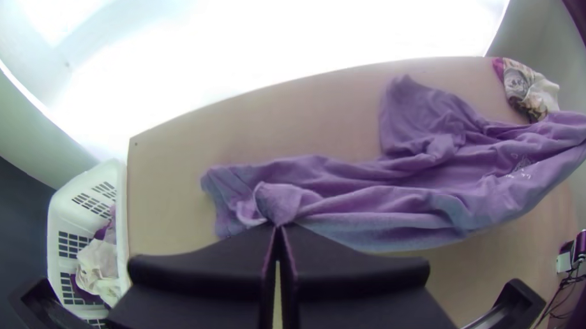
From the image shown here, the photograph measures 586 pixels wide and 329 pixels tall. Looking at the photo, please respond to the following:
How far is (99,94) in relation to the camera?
45.1 cm

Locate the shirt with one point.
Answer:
[394,189]

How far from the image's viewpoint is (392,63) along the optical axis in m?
0.42

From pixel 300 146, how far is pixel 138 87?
1.776ft

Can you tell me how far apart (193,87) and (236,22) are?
0.25 m

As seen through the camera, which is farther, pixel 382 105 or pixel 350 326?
pixel 382 105

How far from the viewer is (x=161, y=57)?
1.560 feet

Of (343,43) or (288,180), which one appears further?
(343,43)

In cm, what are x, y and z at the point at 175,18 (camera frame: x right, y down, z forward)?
(-28.4, -37.1, 40.3)

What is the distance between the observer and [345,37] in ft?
1.97

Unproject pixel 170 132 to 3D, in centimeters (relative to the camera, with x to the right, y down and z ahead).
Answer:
(-23.6, -6.4, 37.8)

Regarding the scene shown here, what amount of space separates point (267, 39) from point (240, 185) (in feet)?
1.52

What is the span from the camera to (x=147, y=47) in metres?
0.43

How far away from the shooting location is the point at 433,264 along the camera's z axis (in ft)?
0.82

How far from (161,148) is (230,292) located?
0.41 metres

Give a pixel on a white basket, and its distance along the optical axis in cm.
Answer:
(120, 215), 29.4 cm

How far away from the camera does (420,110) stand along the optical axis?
1.181 ft

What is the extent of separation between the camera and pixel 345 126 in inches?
14.02

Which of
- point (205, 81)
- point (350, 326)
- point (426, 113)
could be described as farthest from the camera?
point (205, 81)
